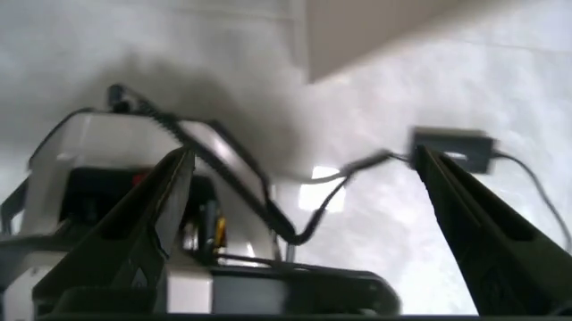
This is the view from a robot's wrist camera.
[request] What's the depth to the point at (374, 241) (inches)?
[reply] 33.8
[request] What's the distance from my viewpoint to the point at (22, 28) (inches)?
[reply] 28.6
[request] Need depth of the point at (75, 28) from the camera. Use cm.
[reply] 72.3
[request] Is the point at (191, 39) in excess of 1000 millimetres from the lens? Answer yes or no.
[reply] no
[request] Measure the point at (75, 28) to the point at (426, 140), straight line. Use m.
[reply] 0.941
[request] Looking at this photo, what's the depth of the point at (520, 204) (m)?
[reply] 0.845
